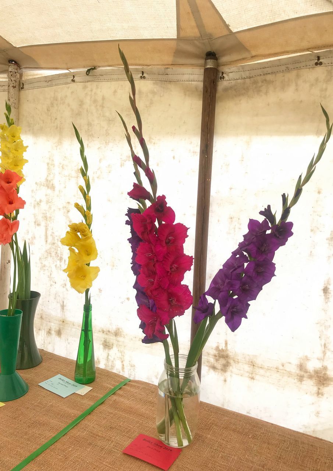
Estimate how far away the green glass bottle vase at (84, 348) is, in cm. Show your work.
Opposite edges: (85, 304), (85, 384)
Physical size ≈ 27.6 cm
Size in pixels = 384 - 304 = 80 px
Focal length ≈ 330 px
Depth = focal length × physical size / size in pixels = 330 × 27.6 / 80 = 113.8 cm
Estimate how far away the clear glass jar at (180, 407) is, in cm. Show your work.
Opposite edges: (180, 354), (175, 447)
Physical size ≈ 23.4 cm
Size in pixels = √((180 - 175)² + (447 - 354)²) = 93 px
Depth = focal length × physical size / size in pixels = 330 × 23.4 / 93 = 83.0 cm
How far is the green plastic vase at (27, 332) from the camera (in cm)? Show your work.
Opposite edges: (30, 290), (30, 368)
Physical size ≈ 28.8 cm
Size in pixels = 368 - 290 = 78 px
Depth = focal length × physical size / size in pixels = 330 × 28.8 / 78 = 121.8 cm
